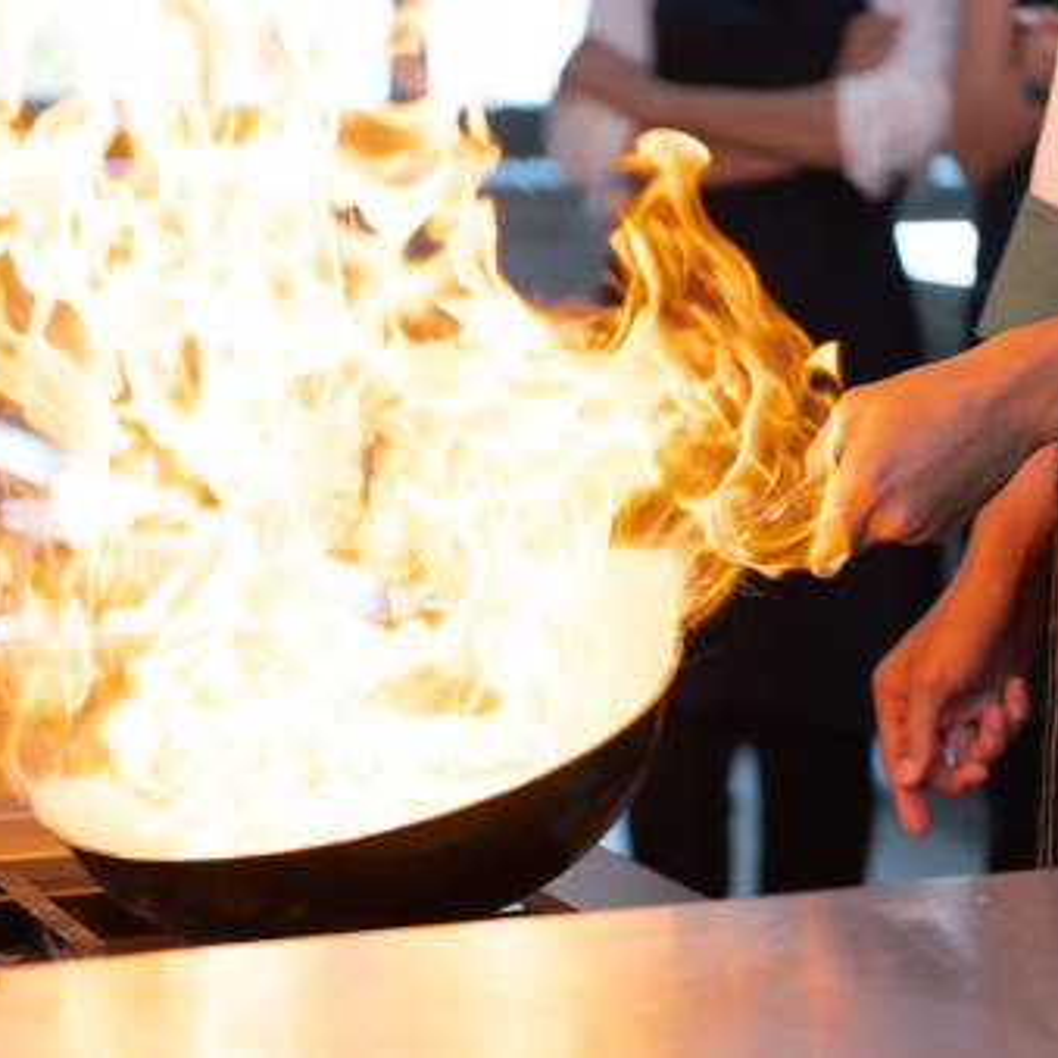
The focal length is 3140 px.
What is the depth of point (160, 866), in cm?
163.4
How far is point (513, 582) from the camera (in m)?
1.813
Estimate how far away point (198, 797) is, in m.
1.706
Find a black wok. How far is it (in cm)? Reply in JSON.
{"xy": [397, 856], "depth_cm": 162.9}
